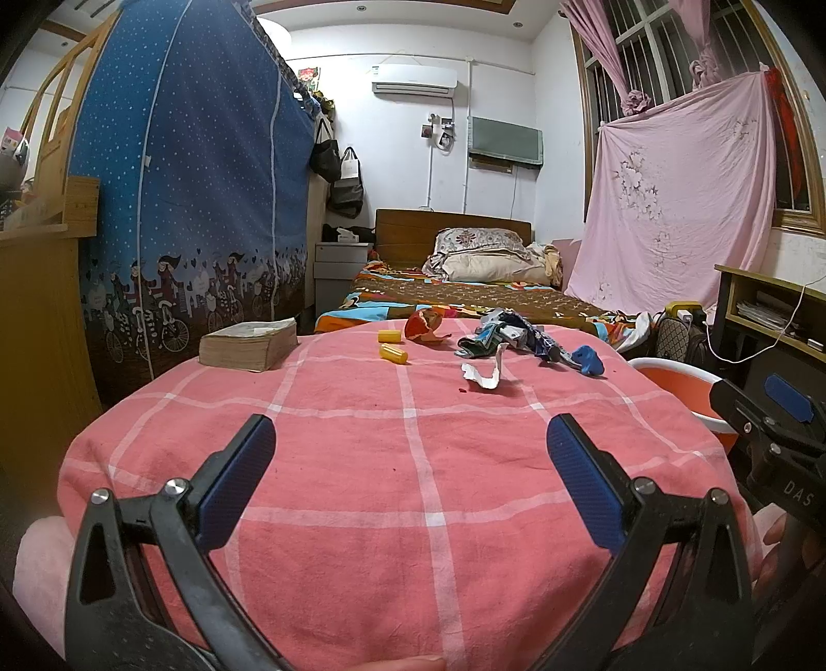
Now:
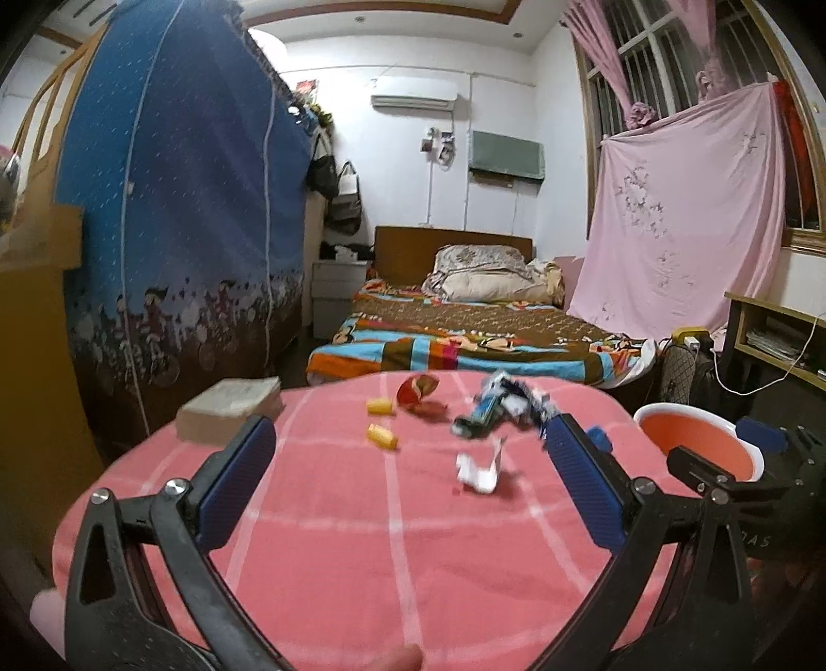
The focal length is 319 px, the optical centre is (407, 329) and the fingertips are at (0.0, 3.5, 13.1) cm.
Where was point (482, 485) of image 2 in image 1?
[485, 385]
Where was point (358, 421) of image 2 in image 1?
[369, 346]
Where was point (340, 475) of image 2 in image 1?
[356, 380]
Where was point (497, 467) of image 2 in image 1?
[499, 373]
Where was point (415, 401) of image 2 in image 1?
[422, 331]
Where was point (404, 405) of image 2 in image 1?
[412, 337]
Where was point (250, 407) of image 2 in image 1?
[271, 332]
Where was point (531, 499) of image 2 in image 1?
[532, 398]
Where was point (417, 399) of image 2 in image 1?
[424, 328]
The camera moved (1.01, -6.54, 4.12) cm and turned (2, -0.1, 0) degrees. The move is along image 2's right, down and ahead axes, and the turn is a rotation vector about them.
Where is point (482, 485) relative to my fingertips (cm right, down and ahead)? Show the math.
In image 1: (485, 385)
Lens distortion: too large to triangulate
Depth by eye ≈ 22.4 cm
Right of the camera ≈ 5.9 cm
Down from the camera ≈ 12.2 cm
Offset = (right, down, depth) - fingertips = (5.9, 12.2, 22.4) - (0.0, 3.5, 13.1) = (5.9, 8.7, 9.3) cm
Between the fingers? no
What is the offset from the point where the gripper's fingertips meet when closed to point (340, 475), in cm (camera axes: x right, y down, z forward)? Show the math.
In image 1: (356, 380)
Lens distortion: too large to triangulate
Depth by eye ≈ 24.0 cm
Right of the camera ≈ -5.6 cm
Down from the camera ≈ 12.1 cm
Offset = (right, down, depth) - fingertips = (-5.6, 12.1, 24.0) - (0.0, 3.5, 13.1) = (-5.6, 8.6, 10.9) cm
Between the fingers? no
